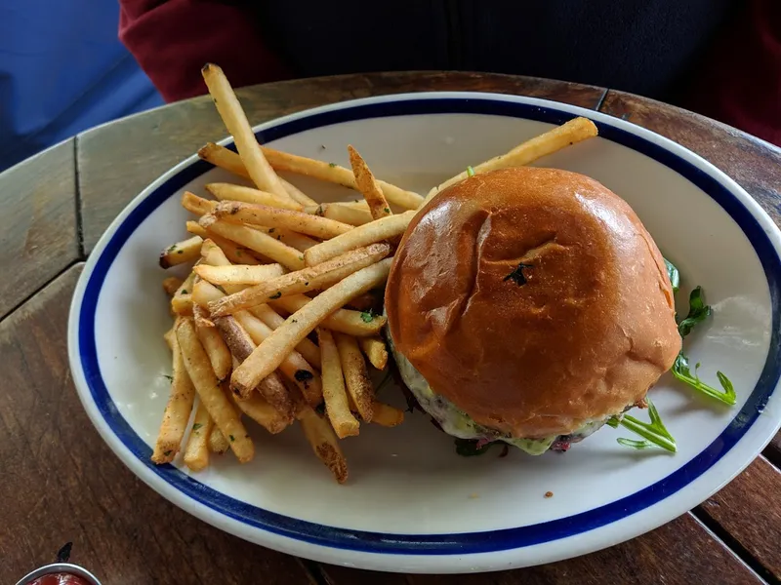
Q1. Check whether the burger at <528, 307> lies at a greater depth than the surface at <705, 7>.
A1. no

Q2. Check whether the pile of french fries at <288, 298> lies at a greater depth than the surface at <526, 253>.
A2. yes

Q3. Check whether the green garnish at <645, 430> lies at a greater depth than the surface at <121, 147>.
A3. no

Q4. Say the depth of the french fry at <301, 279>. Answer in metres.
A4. 0.359

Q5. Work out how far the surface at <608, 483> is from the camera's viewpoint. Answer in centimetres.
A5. 33.2

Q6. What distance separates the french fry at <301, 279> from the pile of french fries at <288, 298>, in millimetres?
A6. 16

